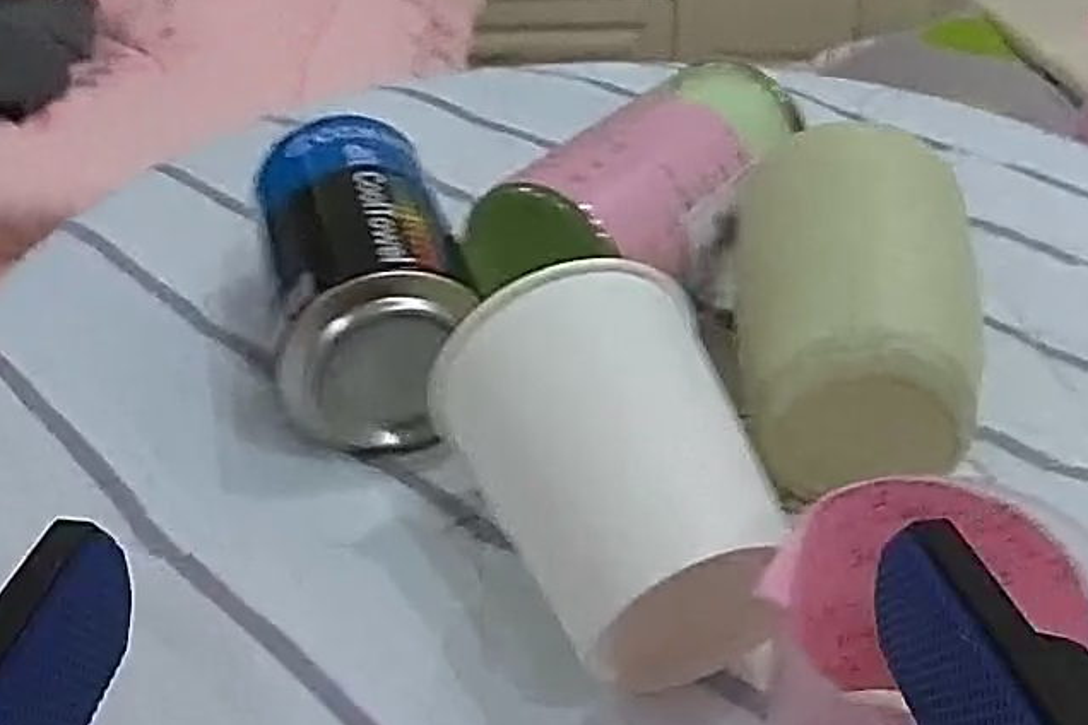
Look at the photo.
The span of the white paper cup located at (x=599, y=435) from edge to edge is 0.06 meters.
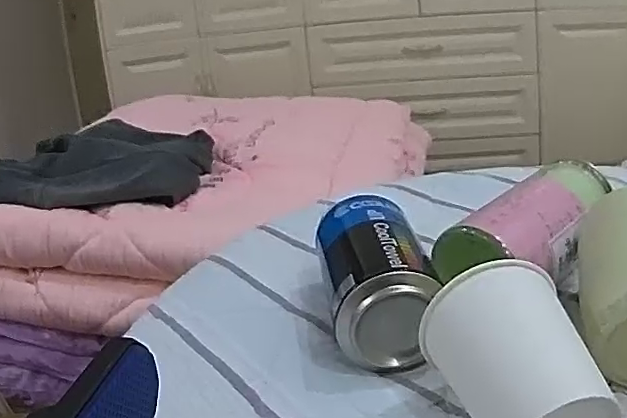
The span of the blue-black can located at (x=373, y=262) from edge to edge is 0.05 meters.
